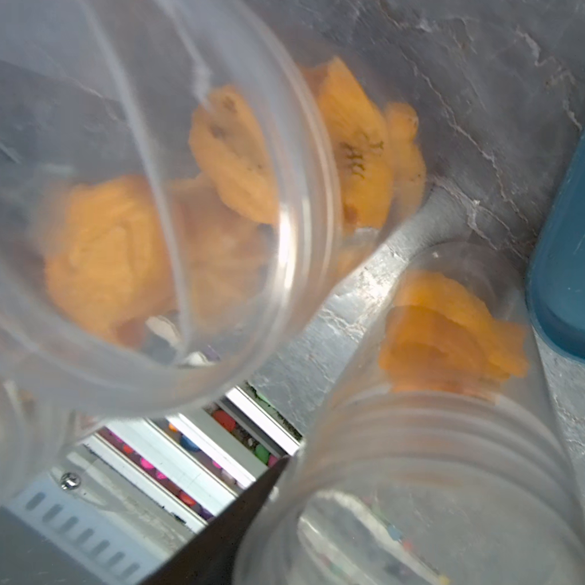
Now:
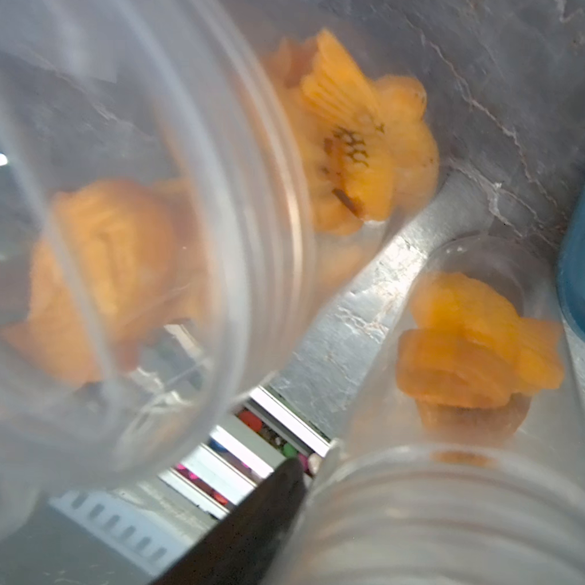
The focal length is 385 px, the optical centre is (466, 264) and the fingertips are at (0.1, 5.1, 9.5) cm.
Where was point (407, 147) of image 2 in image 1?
[399, 164]
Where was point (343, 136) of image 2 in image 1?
[344, 150]
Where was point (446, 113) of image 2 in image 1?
[433, 136]
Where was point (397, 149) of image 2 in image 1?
[392, 165]
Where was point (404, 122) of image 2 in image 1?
[398, 141]
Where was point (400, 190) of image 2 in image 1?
[391, 201]
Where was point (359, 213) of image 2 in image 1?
[352, 220]
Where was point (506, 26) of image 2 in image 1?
[488, 65]
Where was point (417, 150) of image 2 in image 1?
[407, 166]
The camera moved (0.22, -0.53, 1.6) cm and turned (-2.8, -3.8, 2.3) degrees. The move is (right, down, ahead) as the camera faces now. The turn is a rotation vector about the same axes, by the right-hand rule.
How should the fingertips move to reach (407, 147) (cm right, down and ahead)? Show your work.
Match in image 1: (399, 164)
Lens distortion: small
With the camera's turn undone = (399, 164) rotated by (2.8, 3.8, -2.3) degrees = (420, 147)
Parallax in x = 420 - 407 = 13 px
Pixels from centre = 420 - 466 = -46 px
Depth = (focal length * move right - pixels from centre * move ahead) / parallax = (385 * 0.22 - (-46) * 1.6) / 13 = (84.7 - (-73.6)) / 13 = 158.3 / 13 = 12.2 cm
Right of the camera ≈ -1.9 cm
Down from the camera ≈ -3.4 cm
From the fingertips = (right, down, depth) - fingertips = (-1.9, -3.4, 12.2) - (0.1, 5.1, 9.5) = (-2.0, -8.5, 2.7) cm
If I closed now, would that point be between the fingertips? no
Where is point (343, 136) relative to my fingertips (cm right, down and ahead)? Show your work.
Match in image 1: (344, 150)
Lens distortion: small
With the camera's turn undone = (344, 150) rotated by (2.8, 3.8, -2.3) degrees = (365, 136)
Parallax in x = 365 - 343 = 22 px
Pixels from centre = 365 - 466 = -101 px
Depth = (focal length * move right - pixels from centre * move ahead) / parallax = (385 * 0.22 - (-101) * 1.6) / 22 = (84.7 - (-161.6)) / 22 = 246.3 / 22 = 11.2 cm
Right of the camera ≈ -3.6 cm
Down from the camera ≈ -3.5 cm
From the fingertips = (right, down, depth) - fingertips = (-3.6, -3.5, 11.2) - (0.1, 5.1, 9.5) = (-3.7, -8.6, 1.7) cm
If I closed now, would that point be between the fingertips? no
